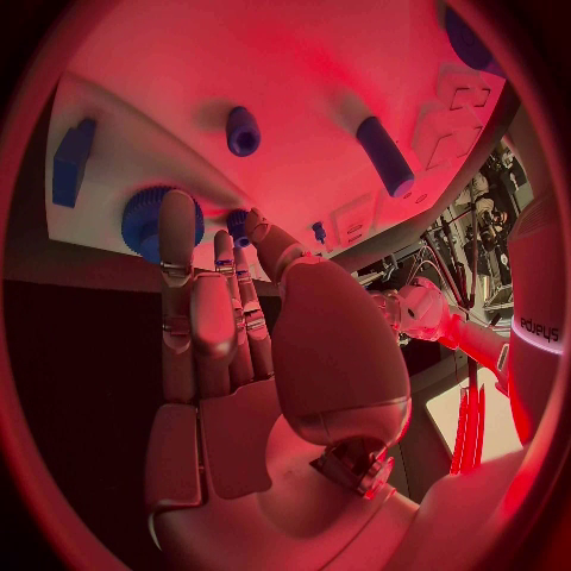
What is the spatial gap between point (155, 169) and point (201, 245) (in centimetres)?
8.4

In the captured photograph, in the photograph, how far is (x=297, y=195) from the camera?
123mm

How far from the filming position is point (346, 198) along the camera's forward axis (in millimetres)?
152

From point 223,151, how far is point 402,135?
135 mm

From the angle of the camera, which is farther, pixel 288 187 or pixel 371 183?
pixel 371 183

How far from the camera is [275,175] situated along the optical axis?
9.2cm

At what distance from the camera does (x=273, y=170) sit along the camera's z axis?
0.088 meters

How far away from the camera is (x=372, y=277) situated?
1461 mm

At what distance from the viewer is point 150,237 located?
8.0 cm

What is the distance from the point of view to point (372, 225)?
0.227 m

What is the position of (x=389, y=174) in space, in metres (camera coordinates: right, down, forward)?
(0.055, -0.045, 0.063)

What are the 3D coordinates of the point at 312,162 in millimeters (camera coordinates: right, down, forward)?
(20, -62, 90)

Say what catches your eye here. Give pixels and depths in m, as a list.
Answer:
- blue gear (145, 219): 0.077 m

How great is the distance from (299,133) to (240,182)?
4.0cm

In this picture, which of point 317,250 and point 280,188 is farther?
point 317,250

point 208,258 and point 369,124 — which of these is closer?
point 369,124

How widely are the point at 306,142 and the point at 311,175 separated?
0.094ft

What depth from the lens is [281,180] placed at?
0.098 meters
